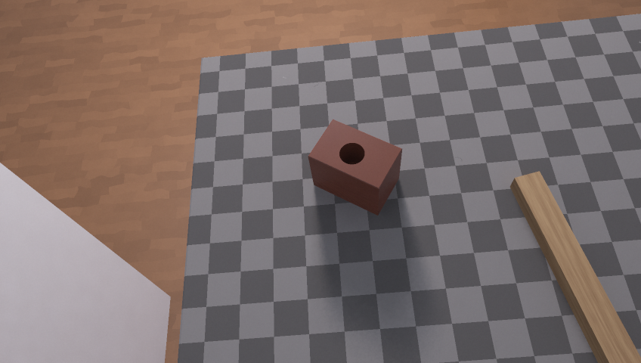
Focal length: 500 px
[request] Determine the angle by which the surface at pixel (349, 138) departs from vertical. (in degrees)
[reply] 90
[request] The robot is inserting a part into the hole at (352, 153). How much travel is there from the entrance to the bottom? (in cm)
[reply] 3.2
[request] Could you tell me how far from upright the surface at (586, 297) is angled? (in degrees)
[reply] 90
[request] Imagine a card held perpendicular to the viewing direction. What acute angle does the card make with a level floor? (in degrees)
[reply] 29
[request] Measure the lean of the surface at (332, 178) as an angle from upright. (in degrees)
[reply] 0
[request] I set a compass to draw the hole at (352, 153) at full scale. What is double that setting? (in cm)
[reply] 2.1
